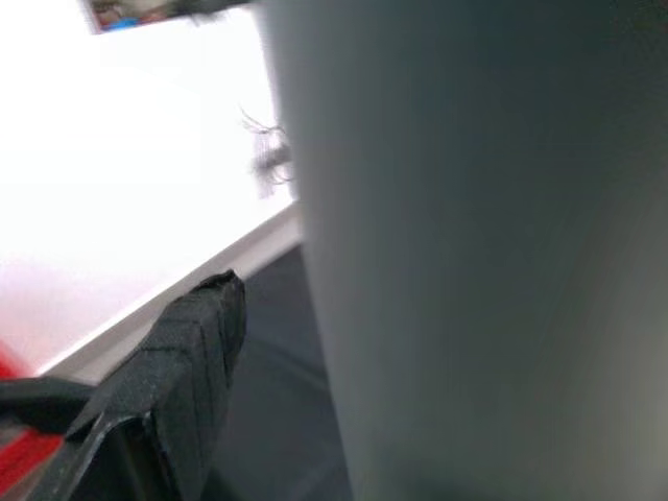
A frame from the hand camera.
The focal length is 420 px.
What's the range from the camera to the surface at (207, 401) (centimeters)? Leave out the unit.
7.3
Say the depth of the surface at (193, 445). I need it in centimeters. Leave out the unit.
6.7
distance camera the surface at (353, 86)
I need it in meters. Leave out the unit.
0.060
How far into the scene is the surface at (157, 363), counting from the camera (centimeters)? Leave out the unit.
6.8
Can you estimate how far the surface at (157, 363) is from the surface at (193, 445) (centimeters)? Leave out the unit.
1.4
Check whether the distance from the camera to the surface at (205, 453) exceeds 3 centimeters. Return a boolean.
true
